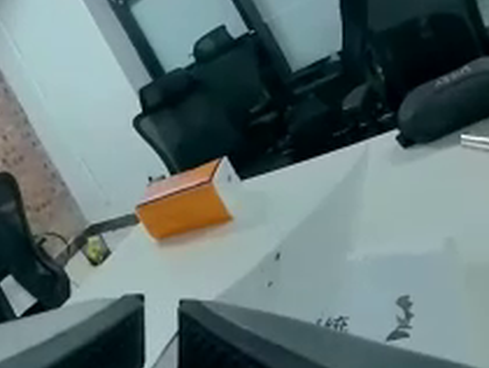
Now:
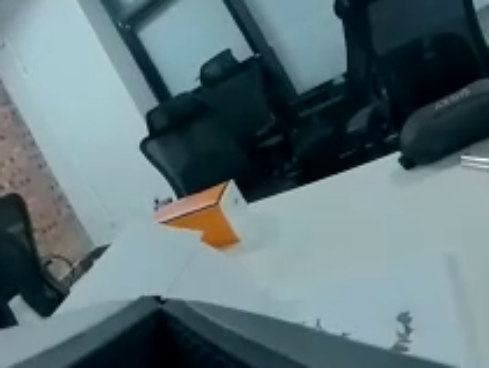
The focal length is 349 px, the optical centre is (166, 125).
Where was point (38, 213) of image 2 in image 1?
[31, 191]
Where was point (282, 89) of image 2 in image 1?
[277, 66]
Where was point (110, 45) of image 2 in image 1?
[103, 20]
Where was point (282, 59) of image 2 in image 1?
[277, 35]
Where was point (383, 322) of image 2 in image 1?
[382, 307]
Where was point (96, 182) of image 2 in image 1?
[89, 159]
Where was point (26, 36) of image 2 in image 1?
[18, 11]
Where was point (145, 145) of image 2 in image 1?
[138, 122]
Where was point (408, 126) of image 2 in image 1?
[406, 104]
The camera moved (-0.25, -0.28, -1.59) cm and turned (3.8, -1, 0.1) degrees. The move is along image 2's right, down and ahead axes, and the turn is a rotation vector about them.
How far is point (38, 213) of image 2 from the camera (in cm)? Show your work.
Same point in image 1: (31, 191)
Lens distortion: too large to triangulate
Depth ≈ 302.1 cm
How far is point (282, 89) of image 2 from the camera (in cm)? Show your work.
Same point in image 1: (277, 66)
Lens distortion: small
Without the rotation = (277, 66) rotated by (-3.8, 1, -0.1) degrees = (283, 89)
Disparity in x = 283 − 282 = 1 px, too small to triangulate
Depth ≈ 229.6 cm
